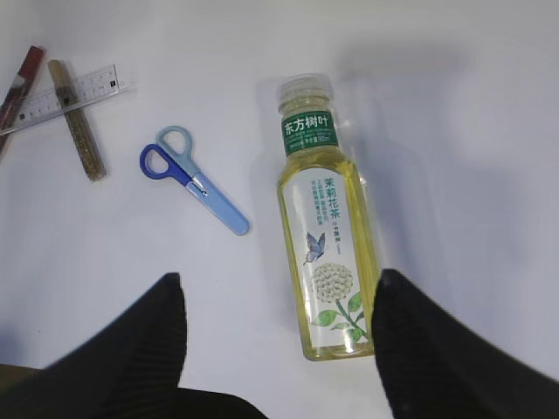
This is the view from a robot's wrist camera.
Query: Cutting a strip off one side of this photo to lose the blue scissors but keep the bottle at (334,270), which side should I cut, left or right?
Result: left
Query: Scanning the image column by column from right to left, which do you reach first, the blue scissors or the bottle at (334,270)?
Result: the bottle
